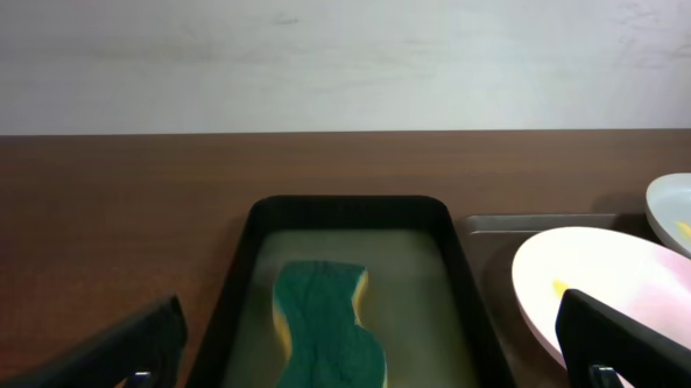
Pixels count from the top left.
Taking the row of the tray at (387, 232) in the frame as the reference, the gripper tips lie below it.
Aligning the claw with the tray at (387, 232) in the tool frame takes 1 inch right and 6 inches down.
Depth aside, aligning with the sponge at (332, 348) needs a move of 1 inch left and 5 inches down.
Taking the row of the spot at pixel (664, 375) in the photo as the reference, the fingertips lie above it.
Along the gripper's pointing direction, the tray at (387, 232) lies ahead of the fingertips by 10 inches.
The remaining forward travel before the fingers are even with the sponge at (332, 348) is 4 inches.
